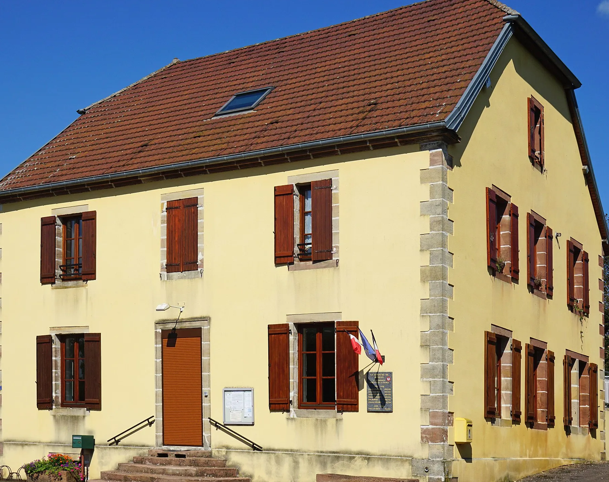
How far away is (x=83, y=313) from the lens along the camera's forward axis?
19.6 m

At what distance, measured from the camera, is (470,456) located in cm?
1614

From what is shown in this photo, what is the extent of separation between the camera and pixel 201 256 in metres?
18.3

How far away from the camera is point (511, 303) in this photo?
1860cm

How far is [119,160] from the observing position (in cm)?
1983

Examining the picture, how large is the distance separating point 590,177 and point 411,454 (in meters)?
11.0

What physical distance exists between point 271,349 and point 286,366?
1.36ft

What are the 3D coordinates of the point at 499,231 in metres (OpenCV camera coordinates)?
(3.64, -0.18, 18.55)

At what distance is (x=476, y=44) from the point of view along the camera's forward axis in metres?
18.0

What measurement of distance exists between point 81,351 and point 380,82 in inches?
313

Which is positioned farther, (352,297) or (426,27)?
(426,27)

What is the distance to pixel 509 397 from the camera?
18.1 m

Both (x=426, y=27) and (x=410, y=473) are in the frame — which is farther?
(x=426, y=27)

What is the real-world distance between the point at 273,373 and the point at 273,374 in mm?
12

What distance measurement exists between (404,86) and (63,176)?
7.34 m

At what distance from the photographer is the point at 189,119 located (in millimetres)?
20361

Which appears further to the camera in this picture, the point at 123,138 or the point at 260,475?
the point at 123,138

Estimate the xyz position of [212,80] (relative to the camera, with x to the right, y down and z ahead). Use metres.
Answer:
(-2.03, -3.54, 21.98)

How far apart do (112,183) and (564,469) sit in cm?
1060

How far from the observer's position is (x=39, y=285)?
2028 centimetres

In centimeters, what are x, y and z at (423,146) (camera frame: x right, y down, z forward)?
(192, -153, 1607)
